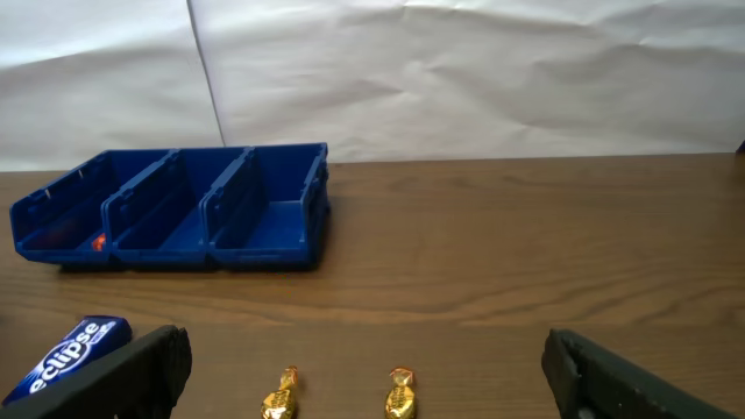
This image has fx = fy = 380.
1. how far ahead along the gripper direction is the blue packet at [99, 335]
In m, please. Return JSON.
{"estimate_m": 0.135}
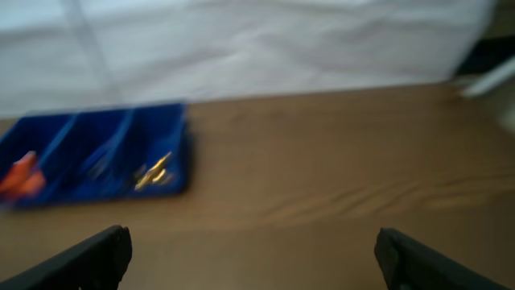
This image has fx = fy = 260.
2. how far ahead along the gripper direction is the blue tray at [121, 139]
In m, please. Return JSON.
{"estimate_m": 0.280}
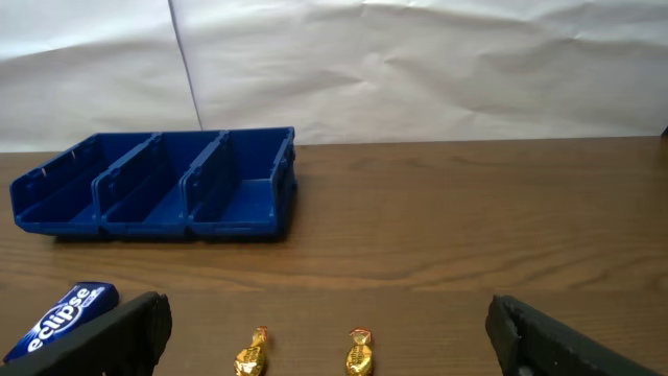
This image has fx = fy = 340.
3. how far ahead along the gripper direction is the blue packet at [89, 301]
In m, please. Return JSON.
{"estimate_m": 0.134}
